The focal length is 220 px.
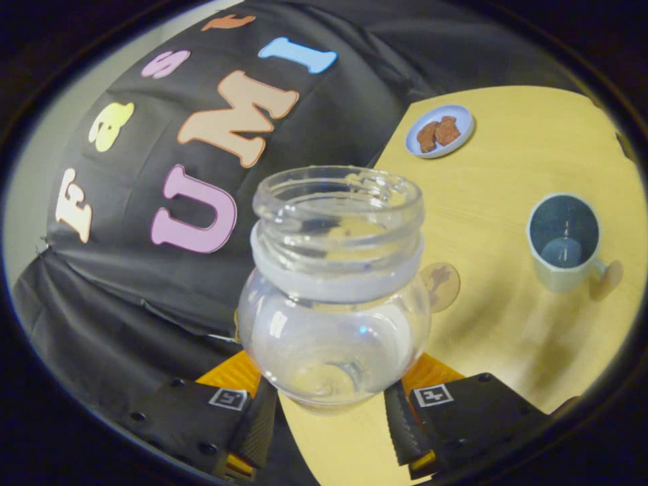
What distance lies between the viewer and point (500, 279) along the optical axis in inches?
8.70

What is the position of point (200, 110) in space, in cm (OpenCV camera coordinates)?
(-41.9, -51.7, 52.4)

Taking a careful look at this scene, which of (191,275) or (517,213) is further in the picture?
(191,275)

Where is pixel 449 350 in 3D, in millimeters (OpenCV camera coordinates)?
(170, 167, 232)

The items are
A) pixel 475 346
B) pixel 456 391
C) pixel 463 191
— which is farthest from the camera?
pixel 463 191

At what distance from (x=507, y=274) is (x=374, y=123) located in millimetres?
732

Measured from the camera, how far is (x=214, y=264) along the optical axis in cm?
75.7

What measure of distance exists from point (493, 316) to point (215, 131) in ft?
2.825

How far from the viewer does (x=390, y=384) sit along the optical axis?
7.5 cm

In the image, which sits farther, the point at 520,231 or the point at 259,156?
the point at 259,156

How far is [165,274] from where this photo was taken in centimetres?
71.4

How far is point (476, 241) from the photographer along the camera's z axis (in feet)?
0.912

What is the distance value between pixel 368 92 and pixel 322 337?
0.898 metres

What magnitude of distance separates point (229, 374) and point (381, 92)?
957 millimetres

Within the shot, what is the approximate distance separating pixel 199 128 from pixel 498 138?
2.703 feet

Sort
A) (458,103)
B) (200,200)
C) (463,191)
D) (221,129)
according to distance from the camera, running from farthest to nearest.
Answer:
(200,200) > (221,129) > (458,103) > (463,191)

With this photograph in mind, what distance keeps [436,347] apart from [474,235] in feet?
0.657

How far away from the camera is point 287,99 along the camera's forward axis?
0.593m

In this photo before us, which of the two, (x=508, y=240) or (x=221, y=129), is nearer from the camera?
(x=508, y=240)

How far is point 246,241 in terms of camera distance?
75.5 cm

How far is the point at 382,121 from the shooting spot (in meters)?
0.688

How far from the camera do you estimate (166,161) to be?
56.1 cm

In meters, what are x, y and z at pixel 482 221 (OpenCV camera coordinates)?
(0.247, -0.041, 0.281)
